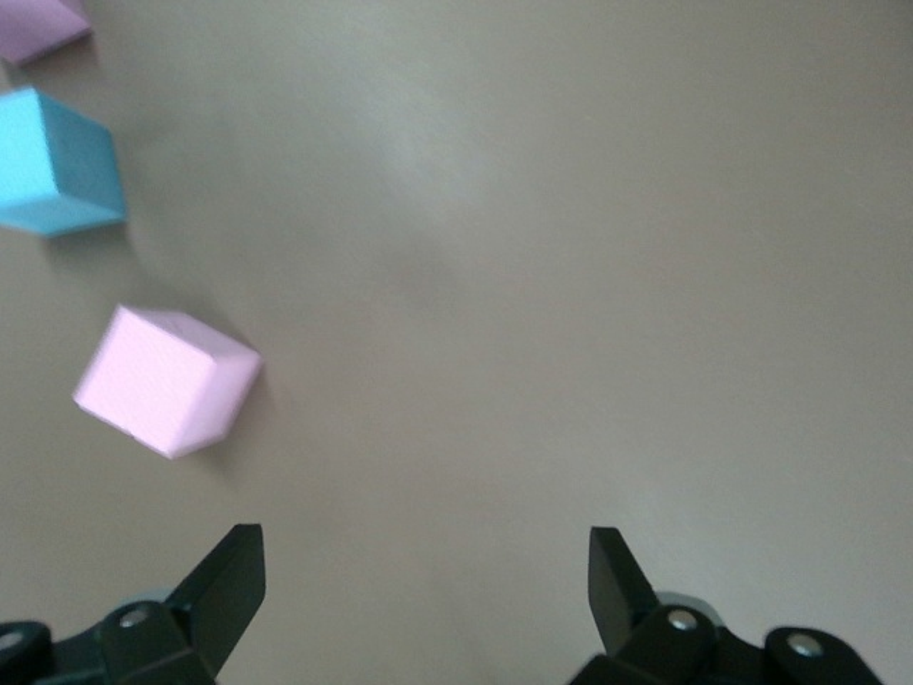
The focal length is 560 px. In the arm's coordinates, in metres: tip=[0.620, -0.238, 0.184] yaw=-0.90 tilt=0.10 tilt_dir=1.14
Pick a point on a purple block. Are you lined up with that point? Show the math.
Purple block: pixel (36, 27)
Spot straight below the gripper: (459, 446)
Gap right in the picture ≈ -0.264 m
Gap up in the picture ≈ 0.271 m
Picture right, in the arm's axes = (cos(yaw), sin(yaw)) = (cos(-0.90), sin(-0.90)) = (0.622, -0.783)
Picture up, in the arm's axes = (-sin(yaw), cos(yaw)) = (0.783, 0.622)
Move = gap right × picture right + gap up × picture up = -0.264 × (0.622, -0.783) + 0.271 × (0.783, 0.622) = (0.048, 0.375) m
Goal = tip + move = (0.620, -0.238) + (0.048, 0.375) = (0.668, 0.137) m
Distance to move = √(0.048² + 0.375²) = 0.378 m
Lined up (within 0.02 m)? 0.378 ≥ 0.02, so no
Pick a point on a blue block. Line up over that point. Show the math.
Blue block: pixel (59, 164)
Spot straight below the gripper: (459, 446)
Gap right in the picture ≈ -0.224 m
Gap up in the picture ≈ 0.171 m
Picture right, in the arm's axes = (cos(yaw), sin(yaw)) = (cos(-0.90), sin(-0.90)) = (0.622, -0.783)
Picture up, in the arm's axes = (-sin(yaw), cos(yaw)) = (0.783, 0.622)
Move = gap right × picture right + gap up × picture up = -0.224 × (0.622, -0.783) + 0.171 × (0.783, 0.622) = (-0.005, 0.282) m
Goal = tip + move = (0.620, -0.238) + (-0.005, 0.282) = (0.615, 0.044) m
Distance to move = √((-0.005)² + 0.282²) = 0.282 m
Lined up already (within 0.02 m)? 0.282 ≥ 0.02, so no
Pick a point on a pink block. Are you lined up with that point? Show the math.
Pink block: pixel (166, 378)
Spot straight below the gripper: (459, 446)
Gap right in the picture ≈ -0.157 m
Gap up in the picture ≈ 0.049 m
Picture right, in the arm's axes = (cos(yaw), sin(yaw)) = (cos(-0.90), sin(-0.90)) = (0.622, -0.783)
Picture up, in the arm's axes = (-sin(yaw), cos(yaw)) = (0.783, 0.622)
Move = gap right × picture right + gap up × picture up = -0.157 × (0.622, -0.783) + 0.049 × (0.783, 0.622) = (-0.059, 0.153) m
Goal = tip + move = (0.620, -0.238) + (-0.059, 0.153) = (0.561, -0.085) m
Distance to move = √((-0.059)² + 0.153²) = 0.164 m
Lined up (within 0.02 m)? 0.164 ≥ 0.02, so no
